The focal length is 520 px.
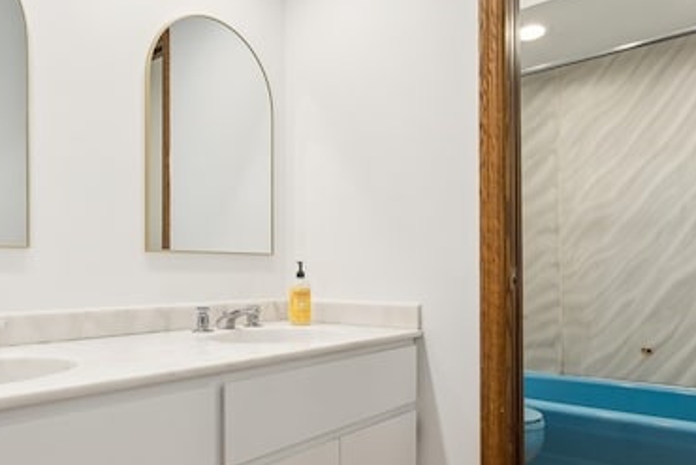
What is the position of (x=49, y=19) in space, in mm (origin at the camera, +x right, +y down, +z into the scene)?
(-799, -564, 1383)

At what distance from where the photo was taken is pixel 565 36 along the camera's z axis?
272 cm

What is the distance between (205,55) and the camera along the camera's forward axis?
182 cm

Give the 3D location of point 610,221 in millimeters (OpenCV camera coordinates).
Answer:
(1420, -50, 2977)

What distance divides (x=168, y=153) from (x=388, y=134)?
2.40 ft

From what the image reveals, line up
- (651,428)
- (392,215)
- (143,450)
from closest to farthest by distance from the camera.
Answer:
1. (143,450)
2. (392,215)
3. (651,428)

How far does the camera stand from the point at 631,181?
2.93 meters

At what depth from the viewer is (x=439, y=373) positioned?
163 centimetres

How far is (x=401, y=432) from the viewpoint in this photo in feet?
5.11

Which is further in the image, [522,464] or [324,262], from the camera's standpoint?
[324,262]

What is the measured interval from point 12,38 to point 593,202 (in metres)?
2.82

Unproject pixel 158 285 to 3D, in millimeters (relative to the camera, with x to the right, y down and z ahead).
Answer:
(-598, 168, 1594)

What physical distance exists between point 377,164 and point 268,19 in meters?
0.76

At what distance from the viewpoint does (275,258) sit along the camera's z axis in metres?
1.99

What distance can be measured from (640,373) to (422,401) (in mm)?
1803

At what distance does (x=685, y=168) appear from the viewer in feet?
9.09

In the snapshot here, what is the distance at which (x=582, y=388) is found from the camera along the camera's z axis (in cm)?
292

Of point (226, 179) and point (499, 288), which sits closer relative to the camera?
point (499, 288)

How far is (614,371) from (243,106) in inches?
95.9

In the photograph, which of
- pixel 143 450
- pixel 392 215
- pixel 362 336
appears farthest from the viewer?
pixel 392 215

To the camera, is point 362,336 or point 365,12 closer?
point 362,336

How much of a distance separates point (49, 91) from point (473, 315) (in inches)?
52.9

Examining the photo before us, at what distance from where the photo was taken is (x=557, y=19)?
2.50 metres
